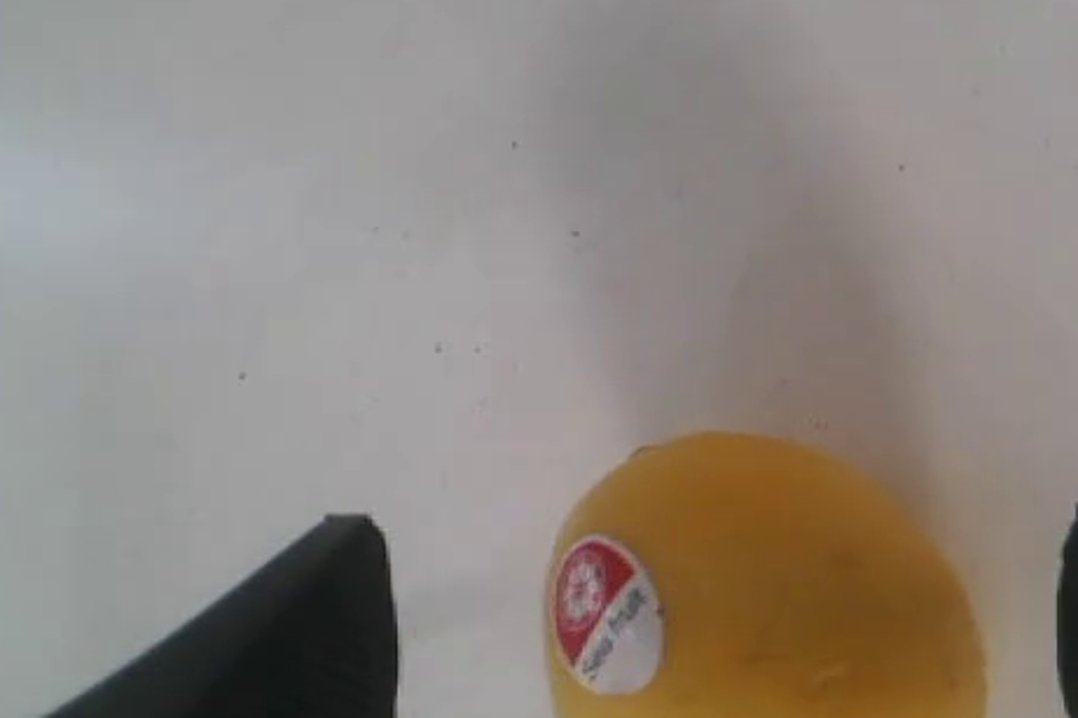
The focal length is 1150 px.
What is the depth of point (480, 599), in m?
0.219
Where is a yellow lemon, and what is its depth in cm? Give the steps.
Pixel: (775, 656)
Edges: (550, 666), (985, 666)
Span in the image = 985 - 550 = 435 px
True span ≈ 5.5 cm
Depth = focal length × true span / span in the image = 1150 × 5.5 / 435 = 14.5 cm
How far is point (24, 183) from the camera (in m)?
0.298
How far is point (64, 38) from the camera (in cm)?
29.6
